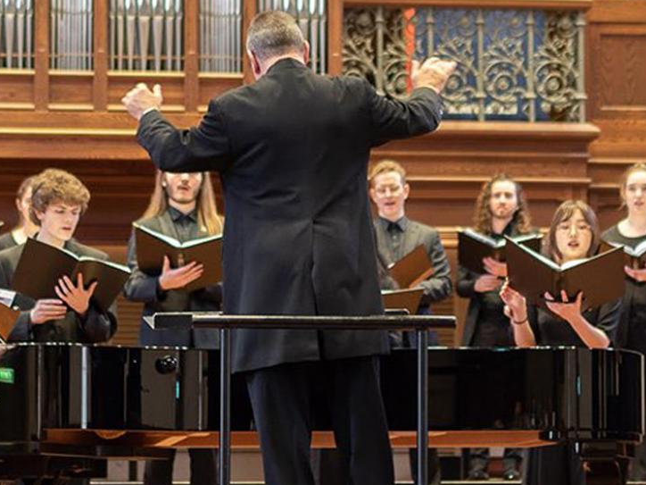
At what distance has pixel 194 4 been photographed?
16187 mm

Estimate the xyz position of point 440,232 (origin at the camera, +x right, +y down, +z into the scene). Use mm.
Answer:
(537, -45, 16372)

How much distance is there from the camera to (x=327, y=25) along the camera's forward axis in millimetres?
16320

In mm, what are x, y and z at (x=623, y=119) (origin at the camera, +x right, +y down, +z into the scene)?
(1462, -599, 17415)

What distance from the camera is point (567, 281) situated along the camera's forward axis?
10.7m

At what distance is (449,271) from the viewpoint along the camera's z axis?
1407 cm

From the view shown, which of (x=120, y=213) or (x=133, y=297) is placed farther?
(x=120, y=213)

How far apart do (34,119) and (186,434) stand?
22.2 ft

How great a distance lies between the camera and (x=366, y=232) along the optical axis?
8916 mm

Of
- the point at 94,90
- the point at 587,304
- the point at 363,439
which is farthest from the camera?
the point at 94,90

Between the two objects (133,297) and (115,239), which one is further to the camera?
(115,239)

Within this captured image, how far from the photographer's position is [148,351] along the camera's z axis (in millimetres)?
9273

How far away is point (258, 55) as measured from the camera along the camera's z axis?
8965mm

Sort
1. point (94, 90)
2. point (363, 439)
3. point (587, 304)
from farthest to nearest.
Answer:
point (94, 90), point (587, 304), point (363, 439)

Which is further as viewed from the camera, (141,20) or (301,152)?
(141,20)

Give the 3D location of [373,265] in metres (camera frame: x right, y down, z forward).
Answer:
(0.13, 0.06, 8.98)

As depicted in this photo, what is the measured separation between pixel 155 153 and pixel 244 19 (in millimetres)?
7392

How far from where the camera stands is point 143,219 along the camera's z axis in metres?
12.8

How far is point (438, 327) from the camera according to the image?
8417 millimetres

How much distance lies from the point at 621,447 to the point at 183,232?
334 centimetres

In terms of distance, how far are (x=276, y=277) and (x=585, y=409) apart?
118 cm

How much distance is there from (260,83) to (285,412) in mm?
817

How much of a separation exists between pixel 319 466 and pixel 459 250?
1461 mm
